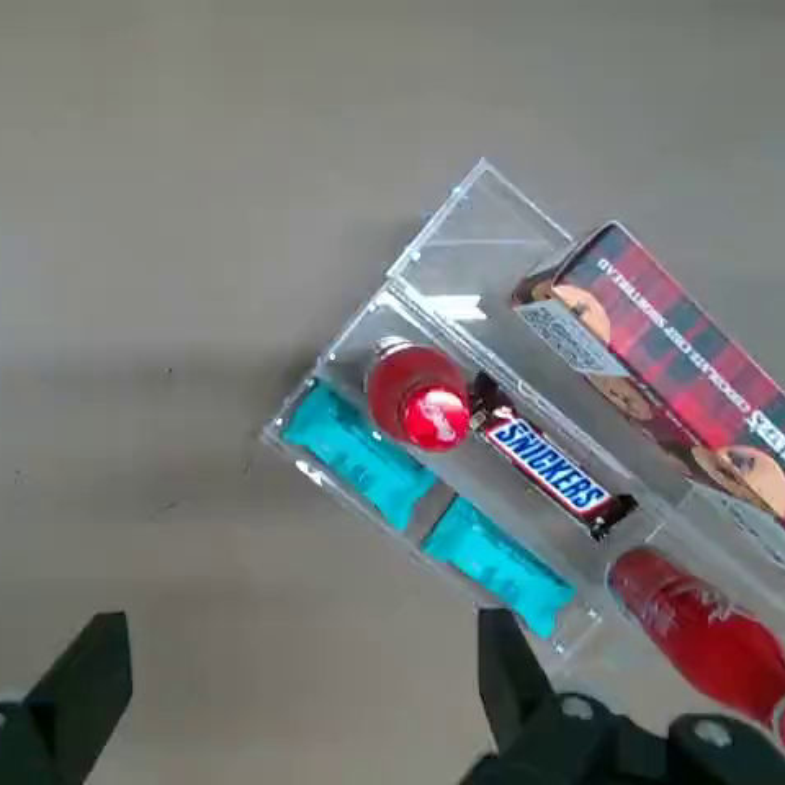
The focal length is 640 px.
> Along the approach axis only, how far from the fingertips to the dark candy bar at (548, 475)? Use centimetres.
26.4 cm
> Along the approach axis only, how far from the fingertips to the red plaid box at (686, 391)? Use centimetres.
12.6 cm
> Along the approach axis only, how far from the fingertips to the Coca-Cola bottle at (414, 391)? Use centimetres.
10.7 cm
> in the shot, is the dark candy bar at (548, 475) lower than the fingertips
No
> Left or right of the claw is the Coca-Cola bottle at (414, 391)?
Right
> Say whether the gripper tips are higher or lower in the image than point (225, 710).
Higher
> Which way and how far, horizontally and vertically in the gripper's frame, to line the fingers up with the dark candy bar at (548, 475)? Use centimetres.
14.4 cm to the right and 2.9 cm down
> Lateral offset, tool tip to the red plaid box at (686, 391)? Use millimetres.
158 mm to the right
